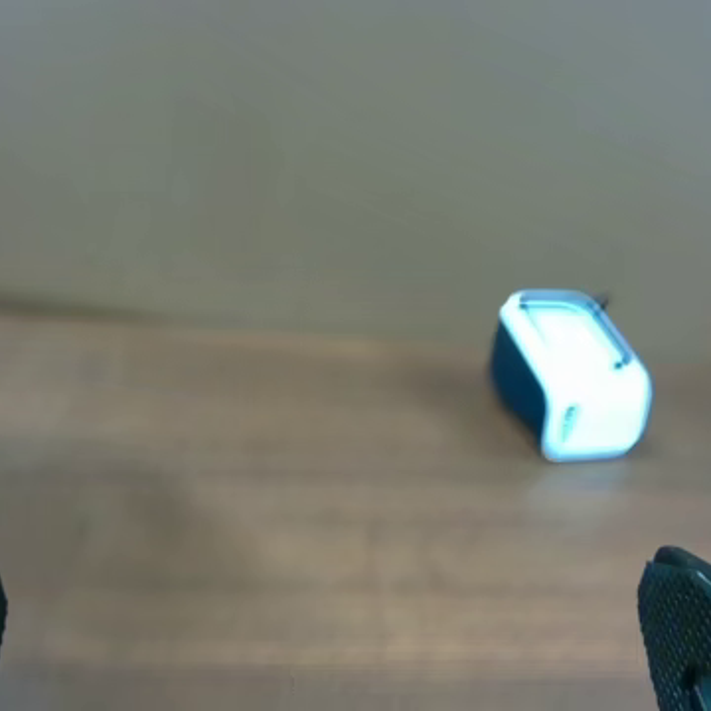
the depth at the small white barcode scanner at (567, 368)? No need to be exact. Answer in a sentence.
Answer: The range from the camera to the small white barcode scanner at (567, 368) is 0.47 meters.
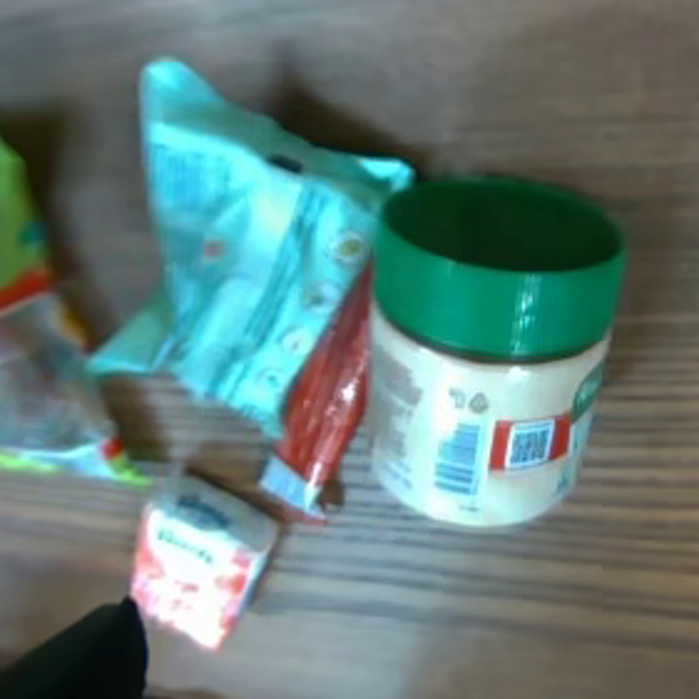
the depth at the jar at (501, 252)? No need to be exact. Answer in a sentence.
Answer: The range from the camera to the jar at (501, 252) is 0.20 meters.
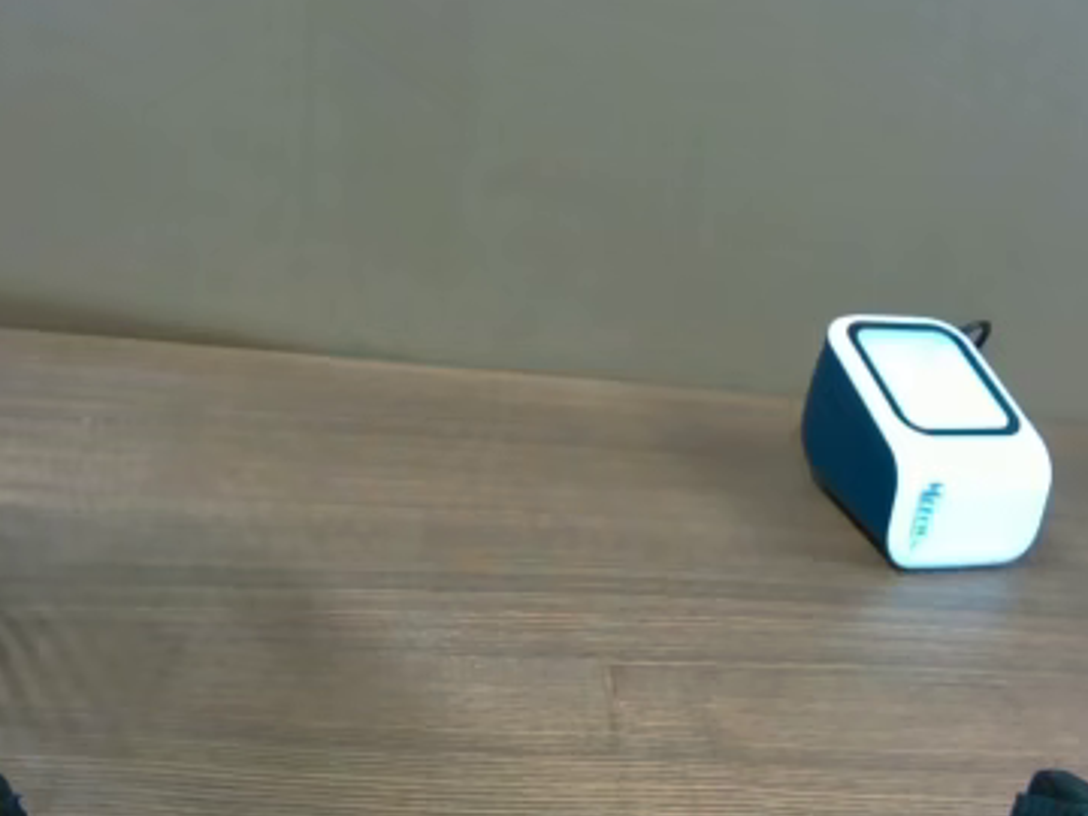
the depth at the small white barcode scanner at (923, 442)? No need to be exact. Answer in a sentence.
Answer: The range from the camera to the small white barcode scanner at (923, 442) is 0.46 meters.
